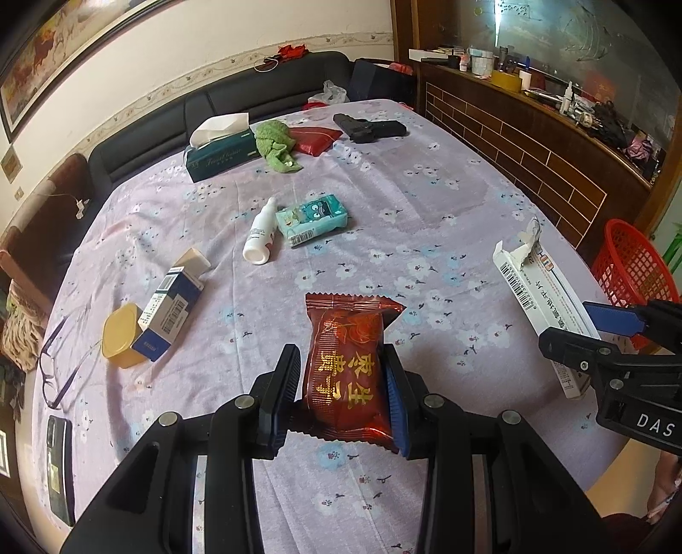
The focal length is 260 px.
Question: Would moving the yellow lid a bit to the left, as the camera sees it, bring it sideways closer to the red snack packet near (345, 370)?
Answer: No

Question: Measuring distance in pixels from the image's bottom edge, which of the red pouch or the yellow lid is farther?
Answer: The red pouch

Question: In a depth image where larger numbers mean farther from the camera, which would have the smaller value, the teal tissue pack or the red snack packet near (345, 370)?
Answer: The red snack packet

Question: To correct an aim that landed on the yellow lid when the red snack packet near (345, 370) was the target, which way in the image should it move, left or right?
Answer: Right

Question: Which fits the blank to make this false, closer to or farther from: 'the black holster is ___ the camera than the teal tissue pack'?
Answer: Closer to

